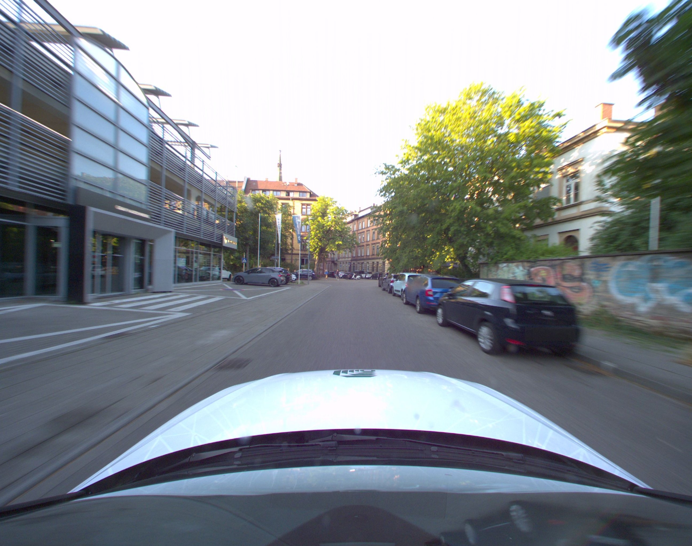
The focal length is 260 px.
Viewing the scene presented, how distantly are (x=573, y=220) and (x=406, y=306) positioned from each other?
12.9 m

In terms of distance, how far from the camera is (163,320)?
724 centimetres

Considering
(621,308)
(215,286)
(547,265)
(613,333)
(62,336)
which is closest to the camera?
(62,336)

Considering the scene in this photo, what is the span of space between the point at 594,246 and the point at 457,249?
579cm

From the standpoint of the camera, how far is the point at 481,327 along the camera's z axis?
532cm

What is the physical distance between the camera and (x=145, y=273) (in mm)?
12079

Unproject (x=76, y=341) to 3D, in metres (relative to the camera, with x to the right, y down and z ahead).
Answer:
(-5.36, 1.35, 5.05)

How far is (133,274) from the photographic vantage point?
446 inches

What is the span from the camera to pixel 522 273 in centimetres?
1140

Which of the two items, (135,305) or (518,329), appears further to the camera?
(135,305)

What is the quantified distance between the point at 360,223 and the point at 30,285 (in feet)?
202

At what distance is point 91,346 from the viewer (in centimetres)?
482

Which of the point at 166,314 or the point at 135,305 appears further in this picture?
the point at 135,305

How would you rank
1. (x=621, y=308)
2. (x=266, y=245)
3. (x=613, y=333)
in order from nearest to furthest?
(x=613, y=333)
(x=621, y=308)
(x=266, y=245)

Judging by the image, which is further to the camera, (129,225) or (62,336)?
(129,225)

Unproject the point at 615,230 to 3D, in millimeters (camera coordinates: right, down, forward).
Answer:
(10767, -1653, 10546)

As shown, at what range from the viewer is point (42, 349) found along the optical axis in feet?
14.9

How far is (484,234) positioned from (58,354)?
1753 centimetres

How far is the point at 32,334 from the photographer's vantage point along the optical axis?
518cm

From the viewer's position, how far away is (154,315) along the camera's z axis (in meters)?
7.64

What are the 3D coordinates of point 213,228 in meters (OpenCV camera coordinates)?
(-10.45, -3.22, 19.74)

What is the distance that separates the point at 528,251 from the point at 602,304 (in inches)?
221

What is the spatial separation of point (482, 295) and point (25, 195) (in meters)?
13.7
